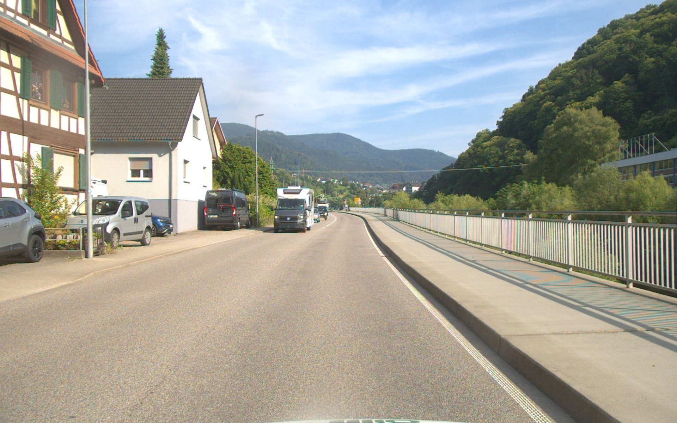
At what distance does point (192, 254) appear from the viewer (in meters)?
18.7

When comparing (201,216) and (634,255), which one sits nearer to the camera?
(634,255)

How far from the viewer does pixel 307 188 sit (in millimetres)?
39141

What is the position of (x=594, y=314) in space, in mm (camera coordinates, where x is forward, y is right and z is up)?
(7232, 3186, -1289)

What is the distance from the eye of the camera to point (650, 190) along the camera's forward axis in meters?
61.5

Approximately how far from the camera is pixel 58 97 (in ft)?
61.4

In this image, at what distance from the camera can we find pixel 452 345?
21.9 ft

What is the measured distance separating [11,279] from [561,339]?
34.5 feet

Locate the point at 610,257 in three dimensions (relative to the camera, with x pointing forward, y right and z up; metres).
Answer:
(10.14, 4.74, -0.84)

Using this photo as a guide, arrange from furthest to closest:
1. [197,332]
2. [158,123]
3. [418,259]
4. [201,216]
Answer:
[201,216] → [158,123] → [418,259] → [197,332]

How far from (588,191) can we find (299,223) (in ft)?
151

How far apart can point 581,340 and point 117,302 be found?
7.08 m

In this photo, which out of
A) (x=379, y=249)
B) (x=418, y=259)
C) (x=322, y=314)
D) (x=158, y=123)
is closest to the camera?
(x=322, y=314)

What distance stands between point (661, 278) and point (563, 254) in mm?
3745

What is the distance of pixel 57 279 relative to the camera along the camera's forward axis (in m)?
11.8

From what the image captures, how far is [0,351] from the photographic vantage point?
6.15 m

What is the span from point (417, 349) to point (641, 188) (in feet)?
214

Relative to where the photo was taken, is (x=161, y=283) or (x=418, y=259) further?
(x=418, y=259)

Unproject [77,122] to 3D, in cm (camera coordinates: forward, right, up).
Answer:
(2020, -945, 288)

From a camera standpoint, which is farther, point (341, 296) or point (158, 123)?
point (158, 123)

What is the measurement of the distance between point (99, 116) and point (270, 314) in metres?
28.7

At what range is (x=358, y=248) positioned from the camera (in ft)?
73.6

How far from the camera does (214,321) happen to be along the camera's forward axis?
7.78 m
